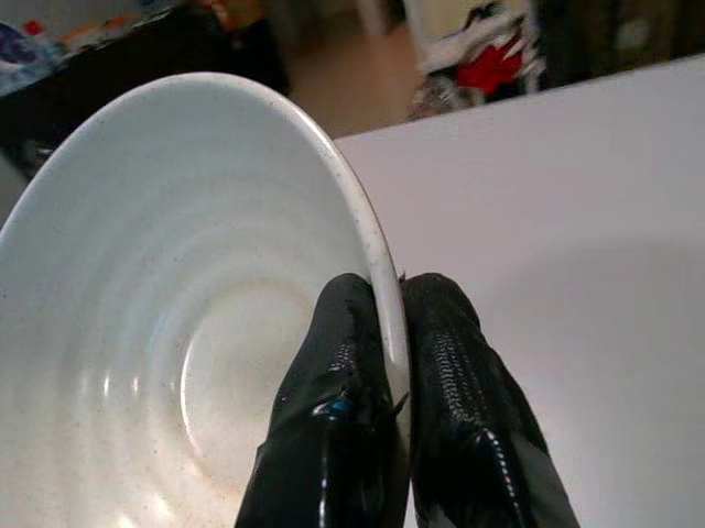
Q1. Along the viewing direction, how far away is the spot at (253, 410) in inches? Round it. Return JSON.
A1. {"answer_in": 5}

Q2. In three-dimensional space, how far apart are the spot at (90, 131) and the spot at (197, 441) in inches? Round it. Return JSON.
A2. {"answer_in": 4}

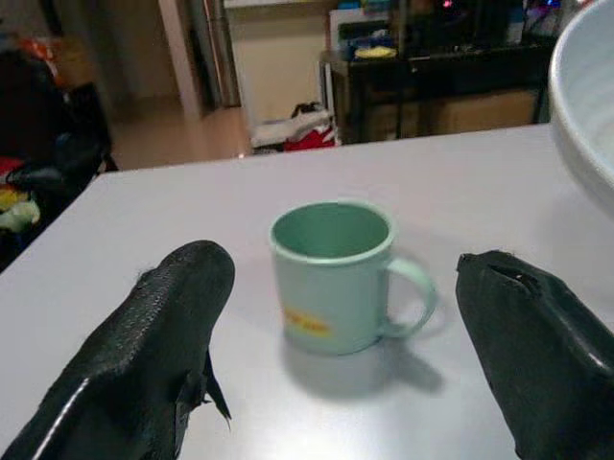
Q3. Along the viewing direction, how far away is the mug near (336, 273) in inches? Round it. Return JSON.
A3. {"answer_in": 9}

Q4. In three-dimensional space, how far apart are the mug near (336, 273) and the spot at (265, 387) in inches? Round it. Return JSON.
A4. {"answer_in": 4}

